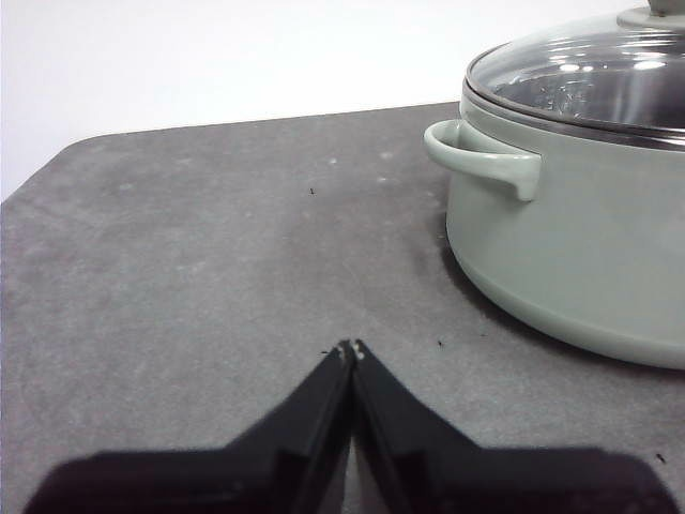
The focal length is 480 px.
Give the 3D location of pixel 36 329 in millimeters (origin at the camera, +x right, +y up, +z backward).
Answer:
(-221, -51, -345)

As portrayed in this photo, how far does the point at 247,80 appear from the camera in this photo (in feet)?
2.406

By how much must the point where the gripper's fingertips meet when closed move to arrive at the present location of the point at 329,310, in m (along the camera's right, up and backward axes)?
(-0.015, -0.010, -0.208)

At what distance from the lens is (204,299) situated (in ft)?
1.187

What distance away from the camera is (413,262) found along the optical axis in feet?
1.257

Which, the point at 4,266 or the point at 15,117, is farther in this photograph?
the point at 15,117

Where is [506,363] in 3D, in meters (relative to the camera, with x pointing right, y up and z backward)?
(0.092, -0.062, -0.287)

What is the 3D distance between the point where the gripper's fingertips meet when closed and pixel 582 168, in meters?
0.154

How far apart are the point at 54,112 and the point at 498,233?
2.365 ft

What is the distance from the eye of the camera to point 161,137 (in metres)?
0.716

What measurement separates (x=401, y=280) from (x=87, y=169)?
0.476 meters

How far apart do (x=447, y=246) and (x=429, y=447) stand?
1.087ft

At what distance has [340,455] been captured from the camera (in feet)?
0.362

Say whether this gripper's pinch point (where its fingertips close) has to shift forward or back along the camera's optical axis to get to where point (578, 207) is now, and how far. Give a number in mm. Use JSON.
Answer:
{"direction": "forward", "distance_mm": 97}

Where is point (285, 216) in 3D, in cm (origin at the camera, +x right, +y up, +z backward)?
(-6.3, 3.9, -46.7)

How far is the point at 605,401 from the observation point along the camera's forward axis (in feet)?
0.849

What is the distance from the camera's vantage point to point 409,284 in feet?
1.181

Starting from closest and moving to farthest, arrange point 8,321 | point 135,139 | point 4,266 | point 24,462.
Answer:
point 24,462
point 8,321
point 4,266
point 135,139

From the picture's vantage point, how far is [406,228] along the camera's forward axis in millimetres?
430

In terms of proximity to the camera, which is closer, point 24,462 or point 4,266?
point 24,462

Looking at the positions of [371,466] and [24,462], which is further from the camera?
[24,462]

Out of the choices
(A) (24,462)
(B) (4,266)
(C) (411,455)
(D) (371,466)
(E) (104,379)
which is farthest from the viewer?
(B) (4,266)

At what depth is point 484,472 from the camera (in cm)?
5.4

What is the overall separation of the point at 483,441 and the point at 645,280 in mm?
109

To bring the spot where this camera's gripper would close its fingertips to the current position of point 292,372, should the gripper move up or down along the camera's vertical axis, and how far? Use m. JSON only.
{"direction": "down", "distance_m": 0.042}

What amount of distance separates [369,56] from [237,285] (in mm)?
494

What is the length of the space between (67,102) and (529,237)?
0.725 metres
